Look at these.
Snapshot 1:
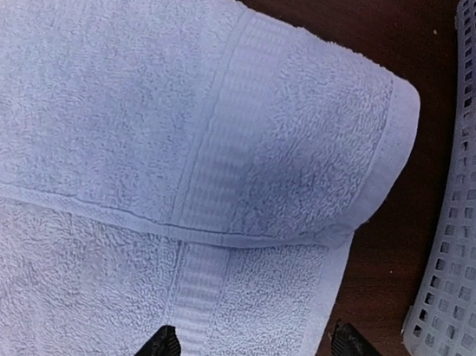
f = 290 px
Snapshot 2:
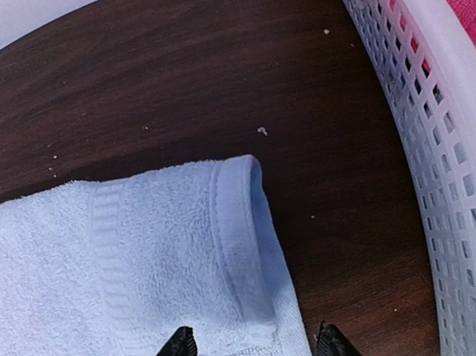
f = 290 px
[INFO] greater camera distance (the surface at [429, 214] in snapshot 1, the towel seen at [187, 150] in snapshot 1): surface at [429, 214] in snapshot 1
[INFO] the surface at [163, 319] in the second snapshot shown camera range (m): 0.119
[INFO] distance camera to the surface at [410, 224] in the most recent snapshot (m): 0.143
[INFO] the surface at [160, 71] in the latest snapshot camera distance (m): 0.179
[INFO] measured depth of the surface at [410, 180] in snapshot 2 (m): 0.148
